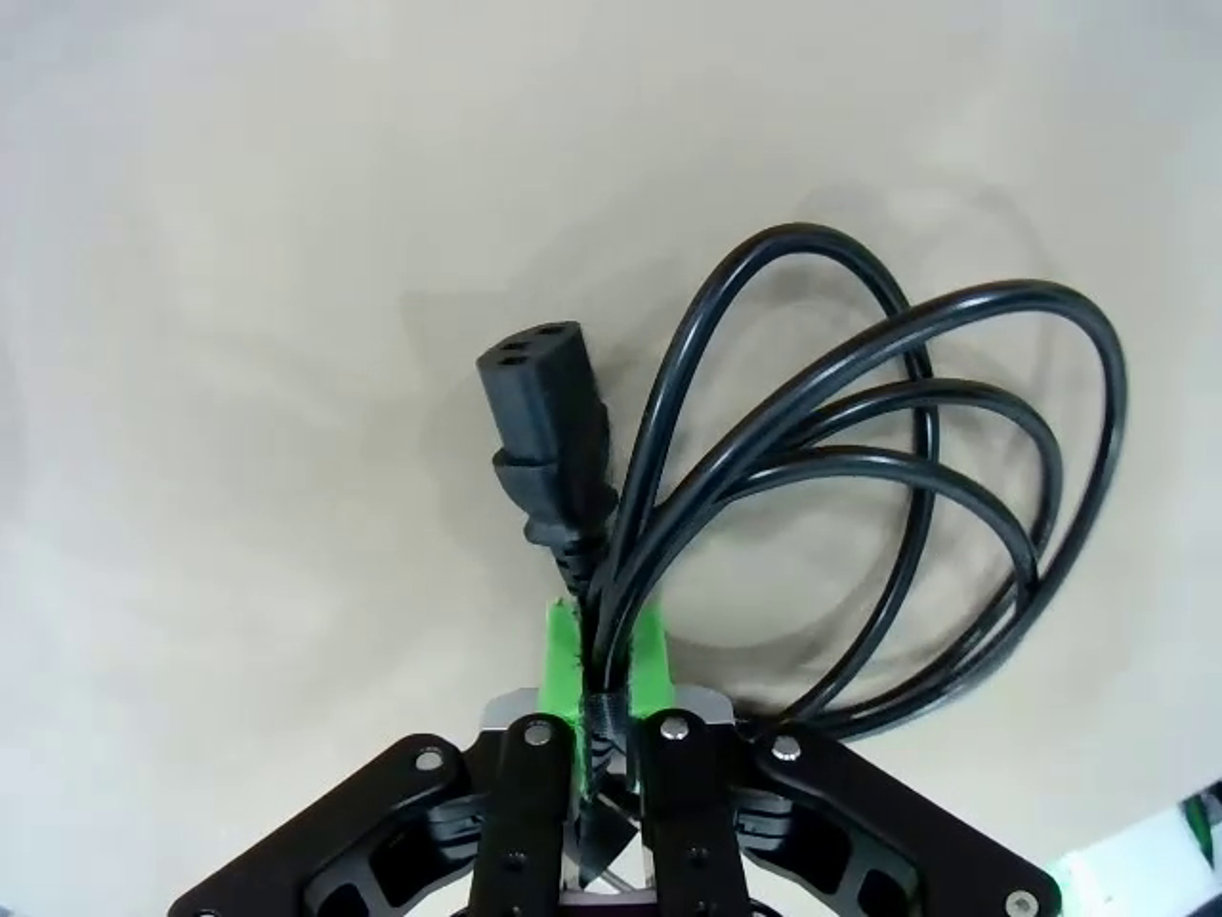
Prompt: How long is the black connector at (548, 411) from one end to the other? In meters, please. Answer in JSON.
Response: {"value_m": 0.054}

